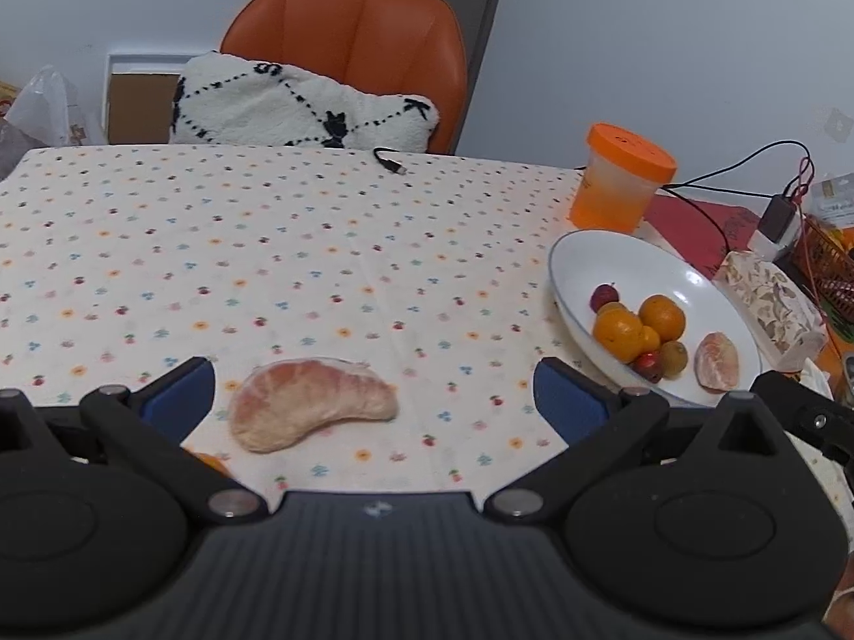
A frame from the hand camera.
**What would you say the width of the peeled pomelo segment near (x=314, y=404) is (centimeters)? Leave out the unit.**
3.7

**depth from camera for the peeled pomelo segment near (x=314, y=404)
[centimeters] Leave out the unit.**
23.0

